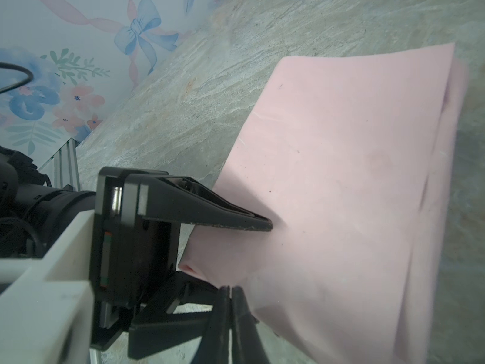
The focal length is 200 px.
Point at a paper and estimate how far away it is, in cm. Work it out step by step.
Location: (339, 162)
Endpoints: (297, 346), (340, 58)
Apparent size = sqrt((340 - 297)^2 + (346 - 58)^2) = 291 px
Physical size ≈ 19.4 cm
Depth = focal length * physical size / apparent size = 200 * 19.4 / 291 = 13.3 cm
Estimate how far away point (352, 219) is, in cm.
11.4
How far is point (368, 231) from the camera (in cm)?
10.8
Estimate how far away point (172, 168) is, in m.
0.33
